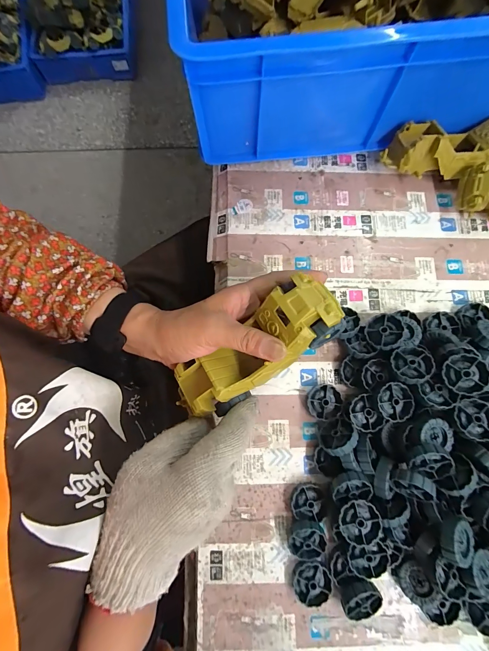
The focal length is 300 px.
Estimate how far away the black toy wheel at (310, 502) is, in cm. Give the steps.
Endpoints: (307, 482), (307, 520)
True span ≈ 4.1 cm
Apparent span = 520 - 482 = 38 px
Depth = focal length · true span / apparent span = 300 · 4.1 / 38 = 32.4 cm
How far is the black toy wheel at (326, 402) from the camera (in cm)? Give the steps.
Endpoints: (305, 402), (342, 402)
True span ≈ 4.2 cm
Apparent span = 342 - 305 = 37 px
Depth = focal length · true span / apparent span = 300 · 4.2 / 37 = 34.1 cm
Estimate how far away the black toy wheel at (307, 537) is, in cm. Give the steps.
Endpoints: (306, 520), (306, 559)
True span ≈ 4.1 cm
Apparent span = 559 - 520 = 39 px
Depth = focal length · true span / apparent span = 300 · 4.1 / 39 = 31.5 cm
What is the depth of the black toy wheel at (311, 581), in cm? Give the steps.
Endpoints: (311, 560), (311, 607)
True span ≈ 4.7 cm
Apparent span = 607 - 560 = 47 px
Depth = focal length · true span / apparent span = 300 · 4.7 / 47 = 30.0 cm
